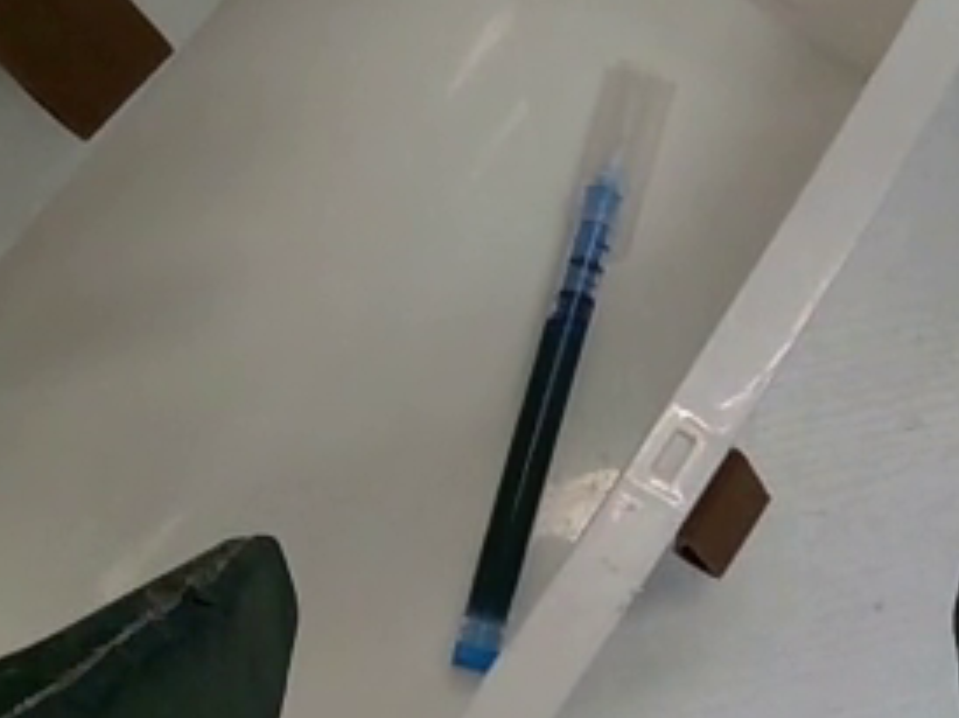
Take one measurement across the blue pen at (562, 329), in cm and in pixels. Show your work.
Physical span ≈ 14.6 cm
Edges: (458, 667), (642, 75)
Apparent span = √((642 − 458)² + (667 − 75)²) = 620 px
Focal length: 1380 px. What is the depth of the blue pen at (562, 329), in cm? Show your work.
Depth = focal length × physical span ÷ apparent span = 1380 × 14.6 ÷ 620 = 32.5 cm
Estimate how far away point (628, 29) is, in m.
0.335
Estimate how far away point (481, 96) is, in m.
0.327
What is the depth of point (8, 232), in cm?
23.4
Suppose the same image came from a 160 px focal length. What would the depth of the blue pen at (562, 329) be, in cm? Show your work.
Depth = focal length × physical span ÷ apparent span = 160 × 14.6 ÷ 620 = 3.8 cm
